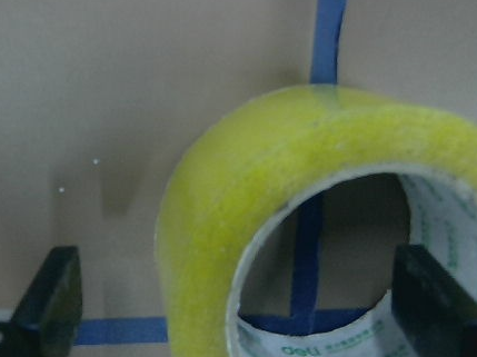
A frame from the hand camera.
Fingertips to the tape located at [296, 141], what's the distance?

2.1 in.

